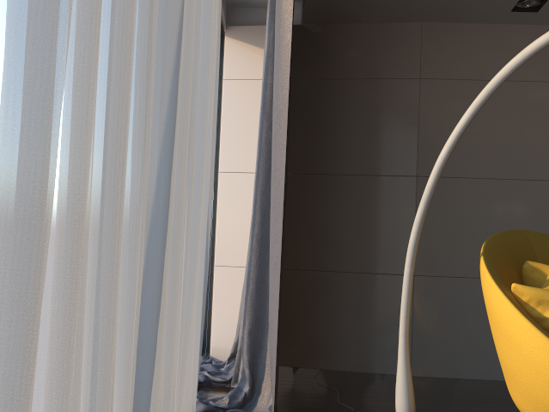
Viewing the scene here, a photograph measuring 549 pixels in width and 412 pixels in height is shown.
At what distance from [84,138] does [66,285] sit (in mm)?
210

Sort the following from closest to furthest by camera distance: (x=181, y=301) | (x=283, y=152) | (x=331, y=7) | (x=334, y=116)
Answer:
(x=181, y=301) < (x=283, y=152) < (x=331, y=7) < (x=334, y=116)

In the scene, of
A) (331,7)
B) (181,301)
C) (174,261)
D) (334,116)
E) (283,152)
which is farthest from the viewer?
(334,116)

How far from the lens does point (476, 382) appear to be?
508 centimetres

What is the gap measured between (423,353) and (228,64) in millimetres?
2543

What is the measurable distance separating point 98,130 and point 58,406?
0.50m

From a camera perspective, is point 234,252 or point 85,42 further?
point 234,252

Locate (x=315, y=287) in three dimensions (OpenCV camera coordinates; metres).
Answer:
(0.30, 0.59, 5.43)

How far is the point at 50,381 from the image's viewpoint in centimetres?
104

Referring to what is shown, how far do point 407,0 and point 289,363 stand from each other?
2642 millimetres

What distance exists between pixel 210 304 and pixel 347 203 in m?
1.30

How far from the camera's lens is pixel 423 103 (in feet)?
17.5

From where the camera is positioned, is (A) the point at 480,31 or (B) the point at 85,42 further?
(A) the point at 480,31

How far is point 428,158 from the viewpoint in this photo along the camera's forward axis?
17.4ft

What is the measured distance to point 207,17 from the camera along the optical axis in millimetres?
3107

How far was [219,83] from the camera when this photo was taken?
5.79 m

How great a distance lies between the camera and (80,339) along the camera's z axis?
47.1 inches

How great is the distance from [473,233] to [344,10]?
1.79 m

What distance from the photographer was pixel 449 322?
5.22m

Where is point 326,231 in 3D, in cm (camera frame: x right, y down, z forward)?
(38, 19, 543)

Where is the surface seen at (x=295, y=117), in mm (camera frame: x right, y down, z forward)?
(153, -649, 5538)

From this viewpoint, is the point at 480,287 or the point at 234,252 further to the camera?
the point at 234,252

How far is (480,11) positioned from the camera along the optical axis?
507 cm
